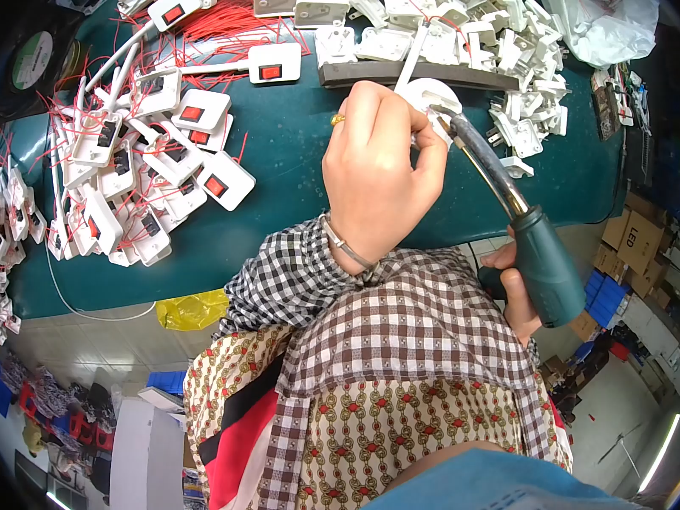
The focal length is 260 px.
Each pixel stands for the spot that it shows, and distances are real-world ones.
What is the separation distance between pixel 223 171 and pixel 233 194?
0.02m

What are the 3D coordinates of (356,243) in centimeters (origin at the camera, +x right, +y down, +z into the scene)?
(1.2, -0.8, 19.4)

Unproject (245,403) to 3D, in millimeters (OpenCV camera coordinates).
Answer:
(-74, 115, 169)

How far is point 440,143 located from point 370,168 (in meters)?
0.07

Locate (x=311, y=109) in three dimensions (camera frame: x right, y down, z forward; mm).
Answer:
(-28, -143, 225)

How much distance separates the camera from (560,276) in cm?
12.7

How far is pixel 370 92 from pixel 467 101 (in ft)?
0.62

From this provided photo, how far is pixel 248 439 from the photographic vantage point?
153 millimetres

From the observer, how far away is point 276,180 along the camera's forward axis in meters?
0.25

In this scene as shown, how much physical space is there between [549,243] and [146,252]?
33.5cm

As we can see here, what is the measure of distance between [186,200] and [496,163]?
25.0cm

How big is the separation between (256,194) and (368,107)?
0.15 meters

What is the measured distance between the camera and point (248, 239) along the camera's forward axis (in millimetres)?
274

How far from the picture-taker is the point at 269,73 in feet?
0.61

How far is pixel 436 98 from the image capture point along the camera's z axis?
0.17 meters

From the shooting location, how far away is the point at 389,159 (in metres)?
0.14

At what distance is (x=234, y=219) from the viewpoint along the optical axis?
0.851 ft

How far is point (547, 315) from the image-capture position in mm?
140
